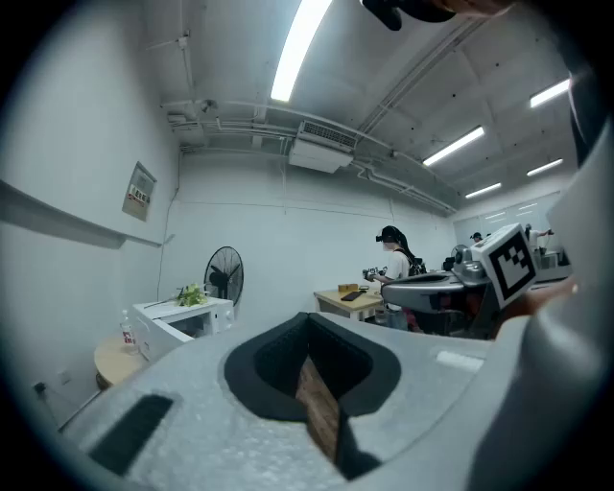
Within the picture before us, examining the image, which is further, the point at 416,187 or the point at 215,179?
the point at 416,187

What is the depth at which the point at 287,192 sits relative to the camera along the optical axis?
7.779 ft

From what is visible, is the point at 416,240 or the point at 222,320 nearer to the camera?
the point at 222,320

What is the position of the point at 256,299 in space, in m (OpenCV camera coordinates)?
(-0.724, 0.837, 1.960)

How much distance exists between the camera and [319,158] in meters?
2.166

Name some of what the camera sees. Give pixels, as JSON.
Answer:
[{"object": "microwave", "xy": [182, 322]}]

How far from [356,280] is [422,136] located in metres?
3.262

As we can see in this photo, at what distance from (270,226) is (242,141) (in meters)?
1.645

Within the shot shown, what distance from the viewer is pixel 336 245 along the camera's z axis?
2.538 meters

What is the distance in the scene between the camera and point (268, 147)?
2283 mm

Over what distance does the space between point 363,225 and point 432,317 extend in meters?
2.903

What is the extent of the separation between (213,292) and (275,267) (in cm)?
92.5

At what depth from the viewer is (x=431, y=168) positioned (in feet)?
8.008

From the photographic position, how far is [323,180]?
265.3 cm

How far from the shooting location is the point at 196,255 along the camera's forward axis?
173.6 centimetres

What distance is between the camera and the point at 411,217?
11.745 ft

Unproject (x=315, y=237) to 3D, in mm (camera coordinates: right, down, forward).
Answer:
(143, -81, 2422)

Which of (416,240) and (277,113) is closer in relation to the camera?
(277,113)
